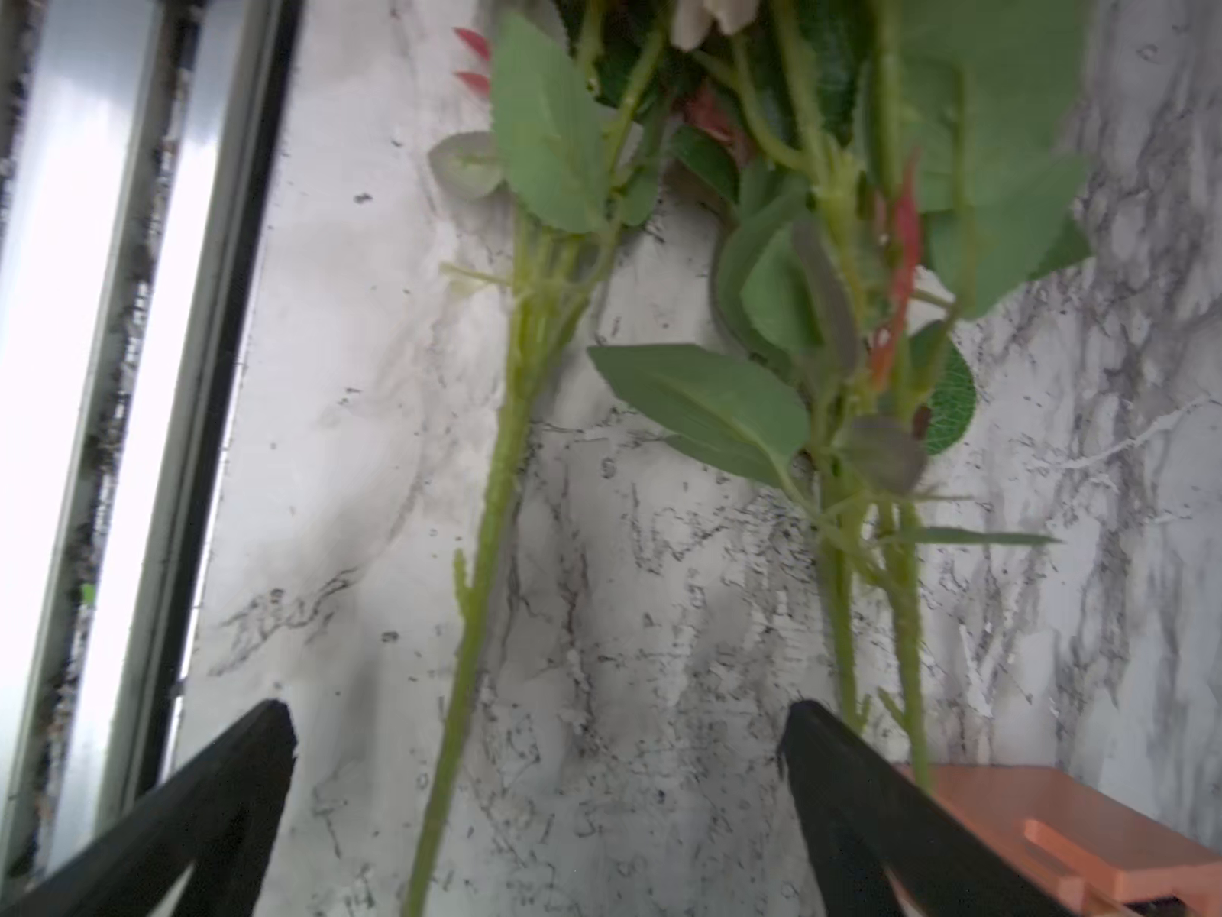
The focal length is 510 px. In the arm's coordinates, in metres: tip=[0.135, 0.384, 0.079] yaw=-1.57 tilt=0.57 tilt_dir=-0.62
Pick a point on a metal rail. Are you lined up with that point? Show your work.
Metal rail: at (25, 398)
Spot straight below the gripper: (476, 630)
Gap right in the picture ≈ -0.105 m
Gap up in the picture ≈ 0.059 m
Picture right, in the arm's axes = (cos(yaw), sin(yaw)) = (cos(-1.57), sin(-1.57)) = (0.001, -1.000)
Picture up, in the arm's axes = (-sin(yaw), cos(yaw)) = (1.000, 0.001)
Move = gap right × picture right + gap up × picture up = -0.105 × (0.001, -1.000) + 0.059 × (1.000, 0.001) = (0.059, 0.105) m
New position = tip + move = (0.135, 0.384) + (0.059, 0.105) = (0.194, 0.489) m
Distance to move = √(0.059² + 0.105²) = 0.120 m
Lined up (within 0.02 m)? 0.120 ≥ 0.02, so no
